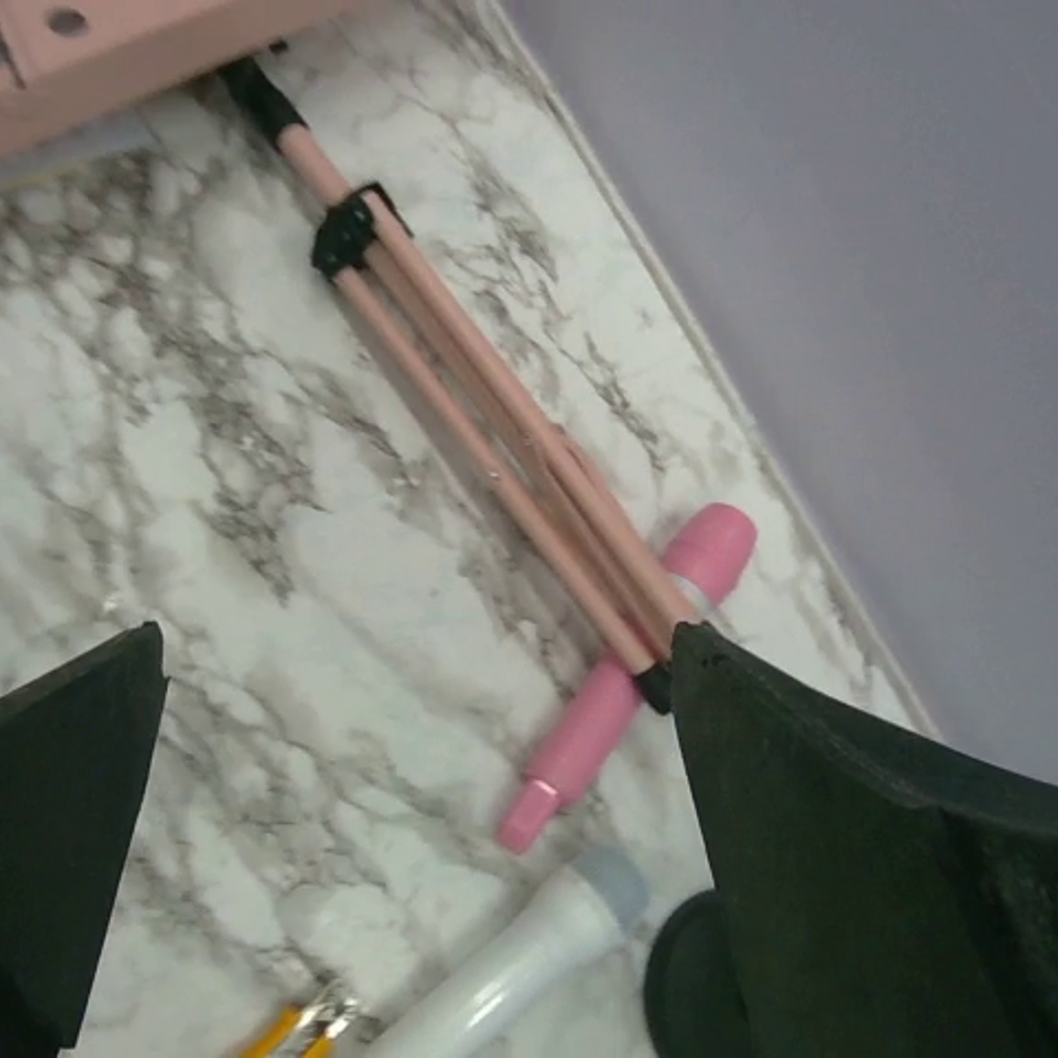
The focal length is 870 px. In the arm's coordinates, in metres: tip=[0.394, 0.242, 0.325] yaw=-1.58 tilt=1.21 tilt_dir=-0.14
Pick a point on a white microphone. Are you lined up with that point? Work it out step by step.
White microphone: at (589, 902)
Going straight down, the gripper lands at: (242, 761)
Offset right in the image ≈ 0.168 m
Offset up in the image ≈ -0.068 m
Image right, in the arm's axes = (cos(yaw), sin(yaw)) = (cos(-1.58), sin(-1.58)) = (-0.009, -1.000)
Image up, in the arm's axes = (-sin(yaw), cos(yaw)) = (1.000, -0.009)
Move = offset right * image right + offset up * image up = 0.168 * (-0.009, -1.000) + (-0.068) * (1.000, -0.009) = (-0.070, -0.167) m
New position = tip + move = (0.394, 0.242) + (-0.070, -0.167) = (0.324, 0.075) m
Distance to move = sqrt((-0.070)^2 + (-0.167)^2) = 0.181 m
Lined up (within 0.02 m)? 0.181 >= 0.02, so no
